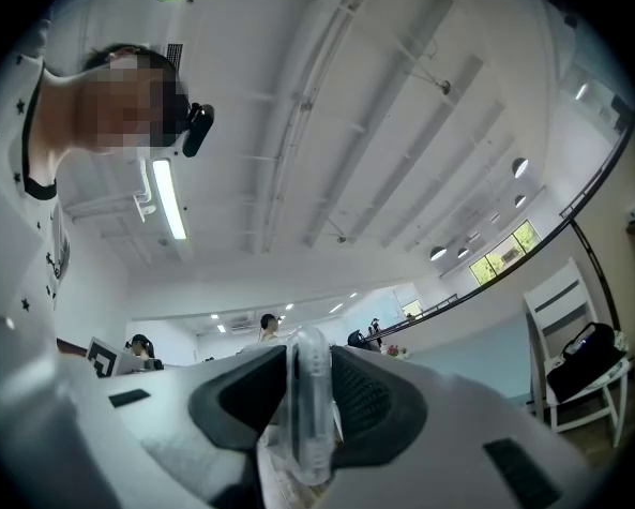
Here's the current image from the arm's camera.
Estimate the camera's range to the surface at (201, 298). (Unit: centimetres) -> Estimated at 242.0 centimetres.
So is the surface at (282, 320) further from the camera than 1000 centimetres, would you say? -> no
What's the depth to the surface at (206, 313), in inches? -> I'd estimate 91.6 inches.
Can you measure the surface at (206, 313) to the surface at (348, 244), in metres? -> The distance is about 3.899 metres.
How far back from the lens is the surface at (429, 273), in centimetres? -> Its depth is about 575.4 centimetres.
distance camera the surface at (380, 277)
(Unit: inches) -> Depth: 177.8 inches.
